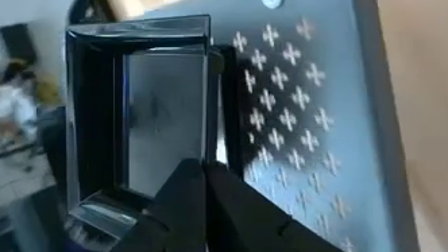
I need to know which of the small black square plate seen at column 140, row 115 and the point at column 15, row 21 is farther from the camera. The point at column 15, row 21
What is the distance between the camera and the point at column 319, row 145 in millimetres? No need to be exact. 168 mm
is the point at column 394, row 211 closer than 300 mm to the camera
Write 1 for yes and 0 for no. 1
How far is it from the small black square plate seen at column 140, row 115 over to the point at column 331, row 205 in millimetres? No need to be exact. 81 mm
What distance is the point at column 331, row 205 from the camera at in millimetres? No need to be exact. 174 mm
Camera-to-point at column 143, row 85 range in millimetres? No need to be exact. 145 mm
